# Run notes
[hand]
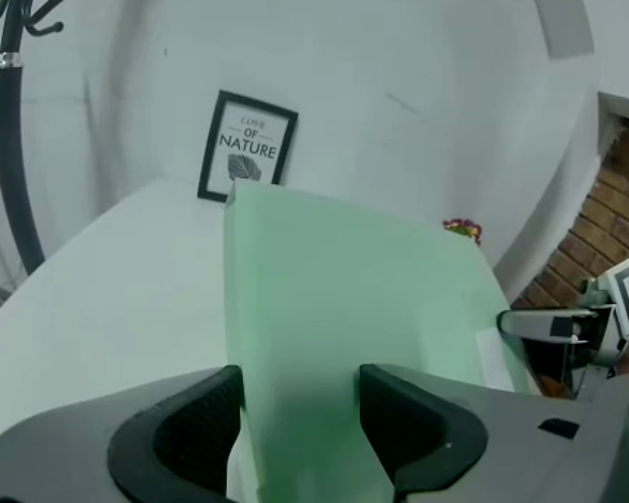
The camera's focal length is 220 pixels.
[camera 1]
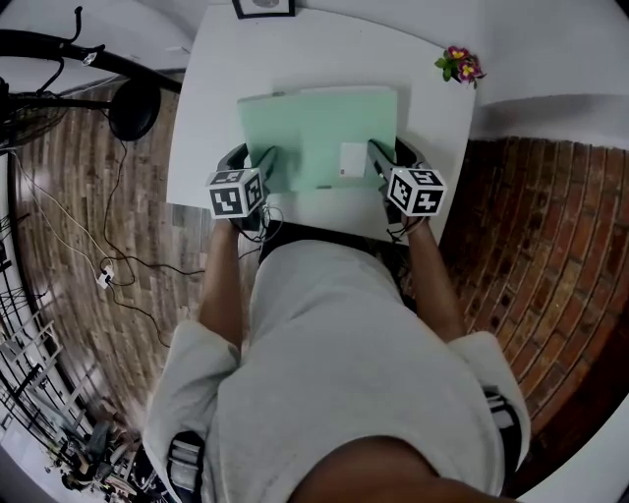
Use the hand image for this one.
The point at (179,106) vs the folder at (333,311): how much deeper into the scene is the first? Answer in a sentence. It's 241 mm deeper.
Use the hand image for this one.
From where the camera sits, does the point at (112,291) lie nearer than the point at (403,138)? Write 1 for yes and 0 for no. 1
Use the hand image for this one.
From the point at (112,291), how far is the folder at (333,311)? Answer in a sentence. That's roughly 235 mm.
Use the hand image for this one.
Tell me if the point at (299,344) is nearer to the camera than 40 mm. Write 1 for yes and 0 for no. 0
